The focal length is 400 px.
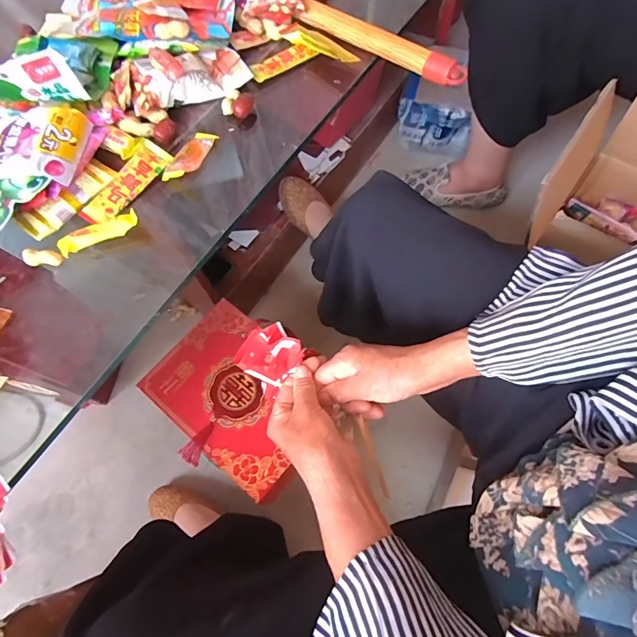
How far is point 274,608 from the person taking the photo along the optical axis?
0.28m

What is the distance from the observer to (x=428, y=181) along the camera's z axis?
3.125ft

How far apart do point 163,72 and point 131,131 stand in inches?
2.84

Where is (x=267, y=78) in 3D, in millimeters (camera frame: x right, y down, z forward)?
(-60, -287, 479)

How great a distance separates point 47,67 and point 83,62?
68 millimetres

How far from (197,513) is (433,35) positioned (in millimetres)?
1222

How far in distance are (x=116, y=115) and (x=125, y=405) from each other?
582mm

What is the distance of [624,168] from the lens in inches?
27.47

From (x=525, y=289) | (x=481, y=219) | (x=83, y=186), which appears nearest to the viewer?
(x=525, y=289)

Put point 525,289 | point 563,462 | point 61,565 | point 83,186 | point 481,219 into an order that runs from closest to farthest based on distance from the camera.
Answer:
point 563,462, point 525,289, point 83,186, point 61,565, point 481,219

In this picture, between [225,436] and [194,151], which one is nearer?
[194,151]

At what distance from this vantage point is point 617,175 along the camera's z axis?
0.71m

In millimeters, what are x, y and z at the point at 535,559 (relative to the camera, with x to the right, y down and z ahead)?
(143, 158, 263)

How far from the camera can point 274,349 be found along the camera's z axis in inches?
15.74

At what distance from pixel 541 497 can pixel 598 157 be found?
2.255 feet

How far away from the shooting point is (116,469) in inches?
30.03

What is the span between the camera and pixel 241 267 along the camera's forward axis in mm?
825

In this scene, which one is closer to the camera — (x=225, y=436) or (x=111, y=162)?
(x=111, y=162)

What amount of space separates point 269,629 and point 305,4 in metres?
0.64

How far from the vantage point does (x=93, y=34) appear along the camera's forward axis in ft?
1.53

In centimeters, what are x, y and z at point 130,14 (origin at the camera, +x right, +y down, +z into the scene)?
(-22.5, -36.3, 47.9)

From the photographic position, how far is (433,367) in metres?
0.35

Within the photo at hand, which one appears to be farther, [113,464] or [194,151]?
[113,464]
